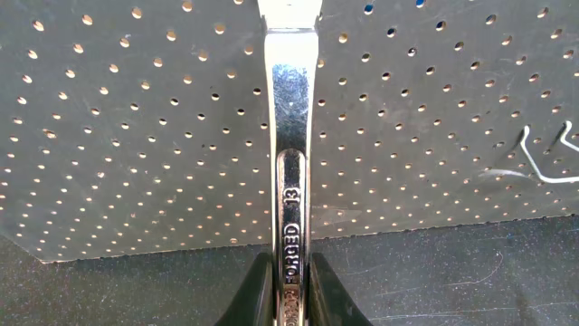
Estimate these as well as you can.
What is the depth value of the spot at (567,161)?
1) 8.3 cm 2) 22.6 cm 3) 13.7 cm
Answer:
2) 22.6 cm
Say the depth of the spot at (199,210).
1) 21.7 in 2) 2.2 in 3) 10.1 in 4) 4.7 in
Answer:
3) 10.1 in
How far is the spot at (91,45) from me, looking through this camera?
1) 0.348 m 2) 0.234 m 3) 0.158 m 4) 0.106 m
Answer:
3) 0.158 m
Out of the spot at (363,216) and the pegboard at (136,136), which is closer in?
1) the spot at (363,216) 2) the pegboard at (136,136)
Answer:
2) the pegboard at (136,136)
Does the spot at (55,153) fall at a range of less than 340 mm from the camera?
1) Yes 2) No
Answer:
1) Yes
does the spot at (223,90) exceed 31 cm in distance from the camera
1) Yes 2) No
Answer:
2) No
